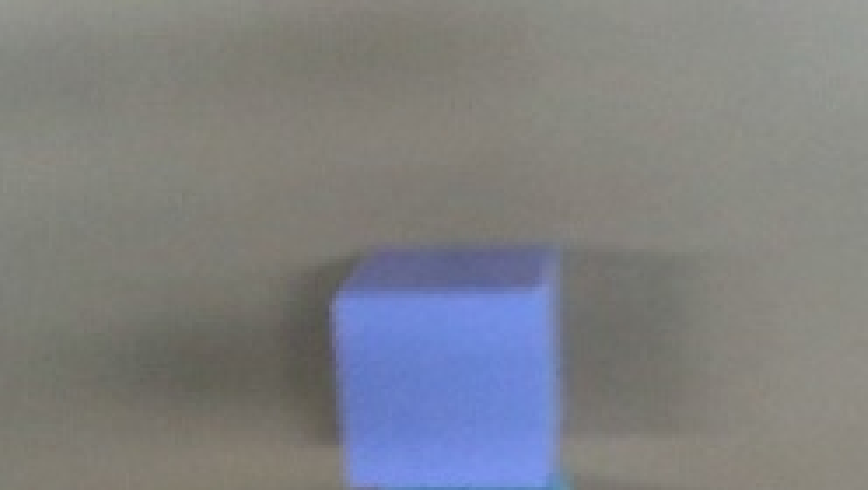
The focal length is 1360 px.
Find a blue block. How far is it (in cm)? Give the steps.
Pixel: (442, 330)
Edge pixels: (337, 367), (558, 367)
Size in the image = 558 - 337 = 221 px
True size ~ 6.2 cm
Distance = focal length * true size / size in the image = 1360 * 6.2 / 221 = 38.2 cm
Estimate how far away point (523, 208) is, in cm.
42.2
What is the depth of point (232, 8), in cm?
41.6
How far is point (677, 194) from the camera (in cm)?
41.4
